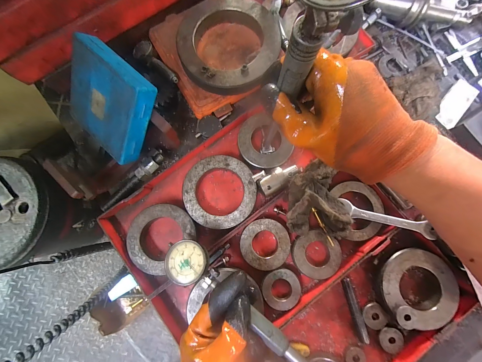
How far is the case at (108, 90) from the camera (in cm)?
31.4
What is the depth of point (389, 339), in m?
0.32
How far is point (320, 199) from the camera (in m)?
0.32
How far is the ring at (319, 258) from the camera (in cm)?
34.4
